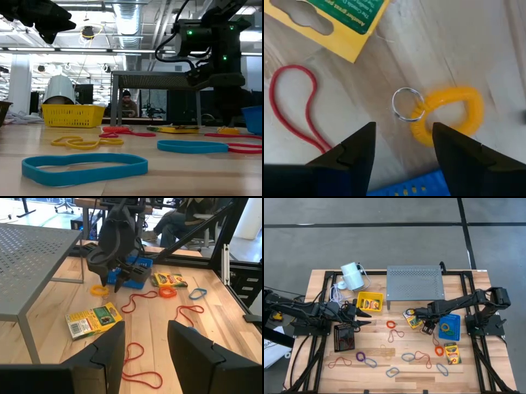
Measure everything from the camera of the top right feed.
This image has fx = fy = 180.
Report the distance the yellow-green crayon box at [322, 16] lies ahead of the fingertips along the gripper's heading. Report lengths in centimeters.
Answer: 0.8
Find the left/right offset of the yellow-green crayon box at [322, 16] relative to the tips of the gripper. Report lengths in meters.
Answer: left: 0.046
